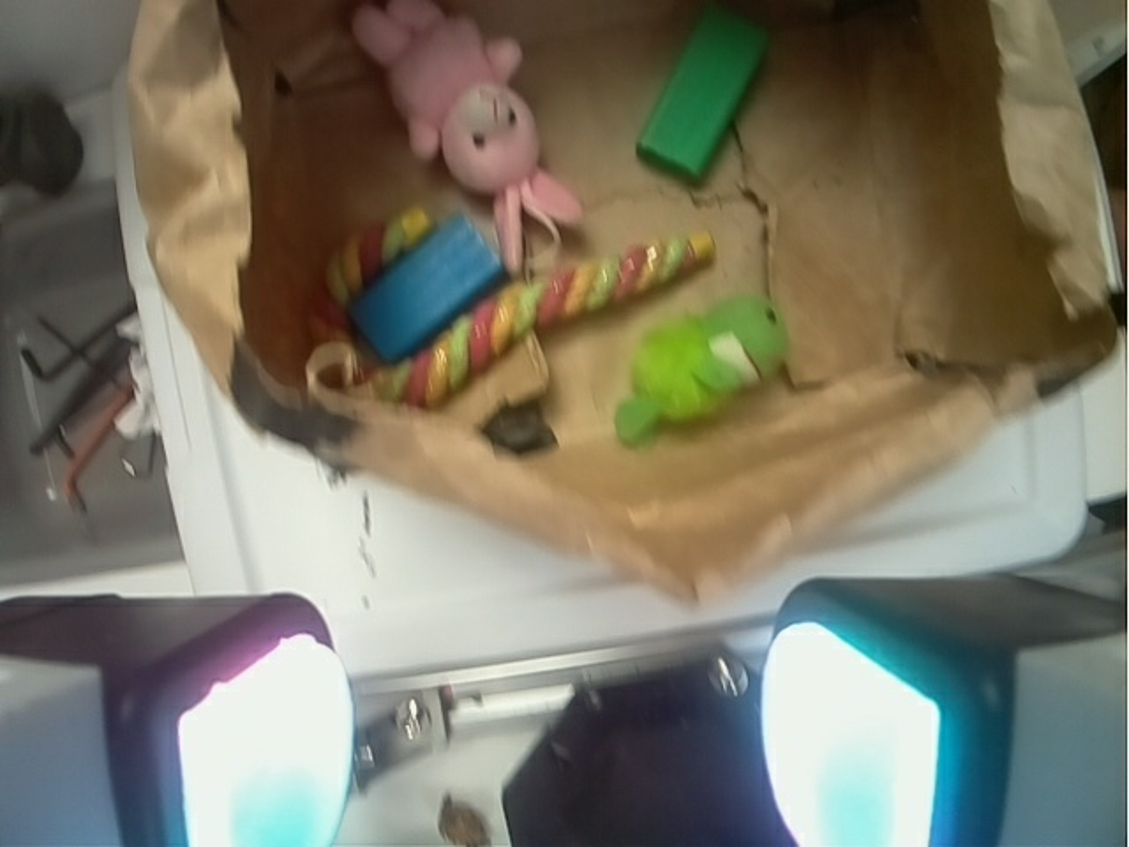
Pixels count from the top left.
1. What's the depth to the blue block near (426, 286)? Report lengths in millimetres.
224 mm from the camera.
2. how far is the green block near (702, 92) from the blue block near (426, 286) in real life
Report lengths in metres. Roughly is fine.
Estimated: 0.13 m.
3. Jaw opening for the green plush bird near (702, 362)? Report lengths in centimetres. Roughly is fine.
Something like 4 cm.
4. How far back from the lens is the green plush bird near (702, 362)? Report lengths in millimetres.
I'd estimate 208 mm.
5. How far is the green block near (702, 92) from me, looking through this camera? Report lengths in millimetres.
Around 220 mm.
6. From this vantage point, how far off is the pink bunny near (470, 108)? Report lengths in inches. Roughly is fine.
Somewhere near 8 in.
